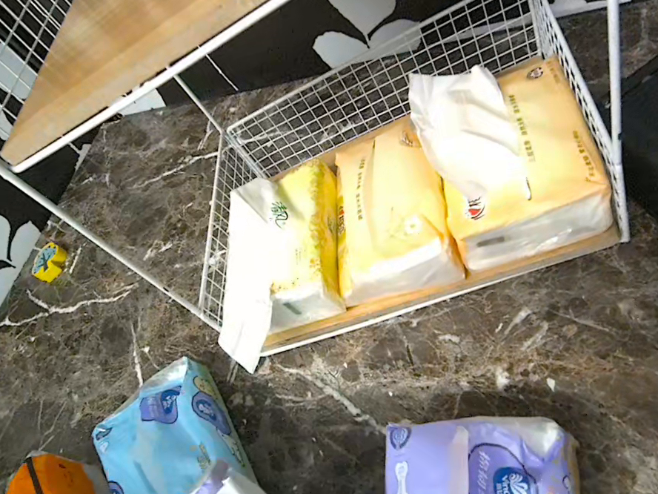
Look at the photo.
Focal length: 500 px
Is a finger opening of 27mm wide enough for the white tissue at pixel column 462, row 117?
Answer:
No
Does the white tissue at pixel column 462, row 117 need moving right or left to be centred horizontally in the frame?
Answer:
left
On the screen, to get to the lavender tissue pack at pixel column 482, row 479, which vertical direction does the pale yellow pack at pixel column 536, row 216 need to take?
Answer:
down
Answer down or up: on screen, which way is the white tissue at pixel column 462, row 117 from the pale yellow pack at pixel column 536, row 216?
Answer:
up
